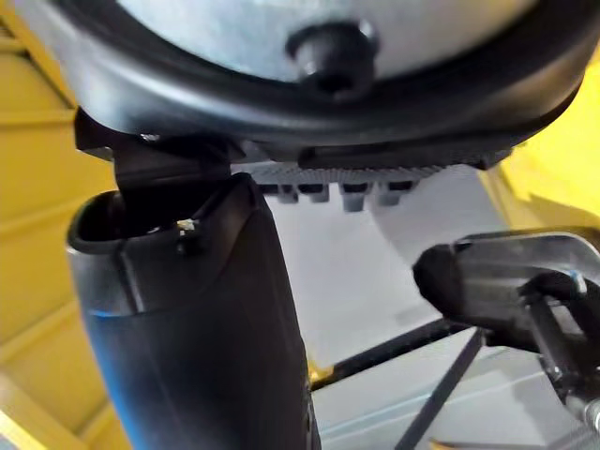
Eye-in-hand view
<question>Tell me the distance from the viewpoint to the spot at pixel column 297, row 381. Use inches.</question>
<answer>Approximately 3.6 inches.</answer>
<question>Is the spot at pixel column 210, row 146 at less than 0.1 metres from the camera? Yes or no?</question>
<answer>Yes.</answer>
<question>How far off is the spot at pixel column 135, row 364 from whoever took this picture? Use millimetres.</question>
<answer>The spot at pixel column 135, row 364 sits about 65 millimetres away.</answer>
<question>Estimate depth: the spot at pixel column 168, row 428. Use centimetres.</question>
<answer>7.0 centimetres or so.</answer>
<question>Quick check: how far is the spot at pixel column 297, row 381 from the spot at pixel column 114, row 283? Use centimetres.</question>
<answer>Roughly 6.2 centimetres in a straight line.</answer>
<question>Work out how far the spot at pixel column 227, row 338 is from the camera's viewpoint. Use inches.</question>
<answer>Somewhere near 2.7 inches.</answer>
